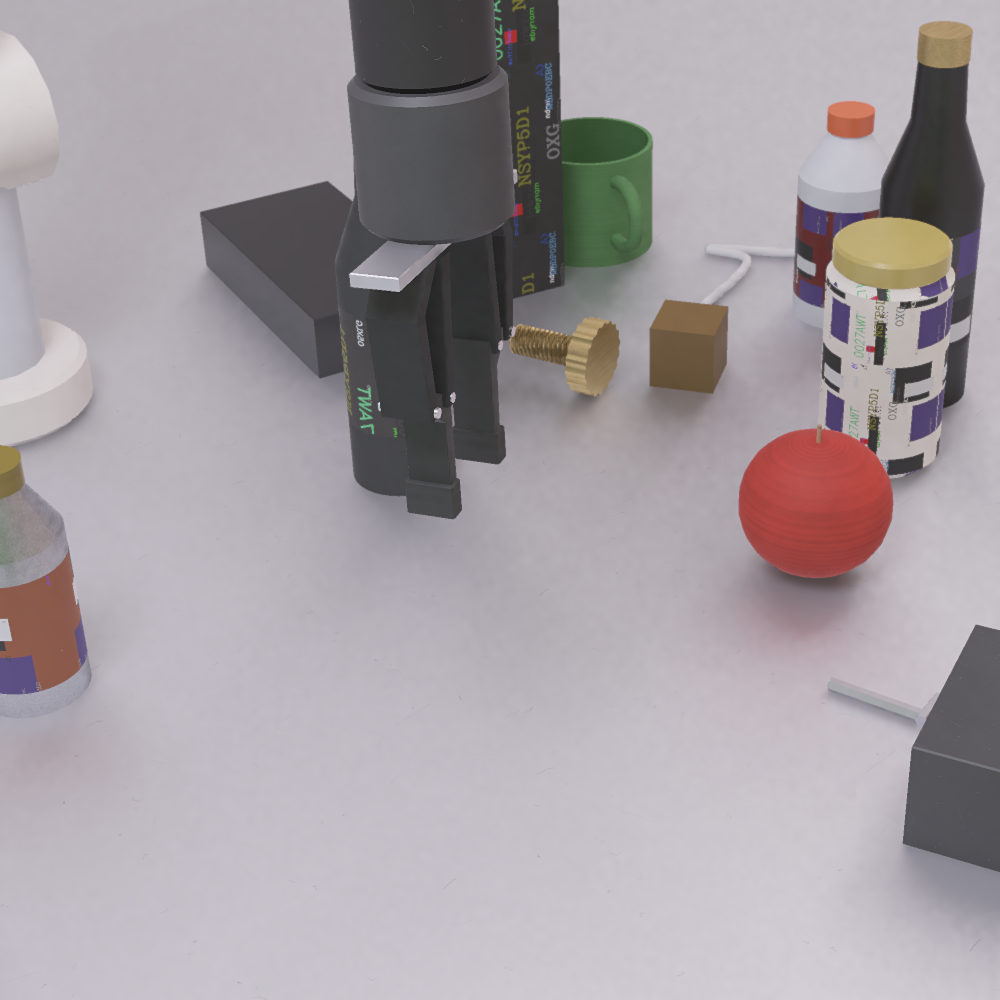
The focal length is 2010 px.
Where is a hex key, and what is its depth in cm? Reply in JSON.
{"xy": [882, 701], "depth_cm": 98.4}
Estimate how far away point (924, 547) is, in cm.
110.6
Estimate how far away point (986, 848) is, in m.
0.88
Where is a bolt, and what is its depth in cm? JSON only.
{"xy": [574, 352], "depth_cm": 123.7}
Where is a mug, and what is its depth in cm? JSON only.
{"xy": [606, 191], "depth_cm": 138.9}
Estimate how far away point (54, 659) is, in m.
1.00
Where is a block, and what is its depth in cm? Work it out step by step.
Position in the image: (688, 346)
Edge pixels: (683, 389), (693, 303)
Apparent size = √((693 − 683)² + (389 − 303)²) = 87 px
Actual size ≈ 5.6 cm
Depth = focal length × actual size ÷ apparent size = 2010 × 5.6 ÷ 87 = 129.4 cm
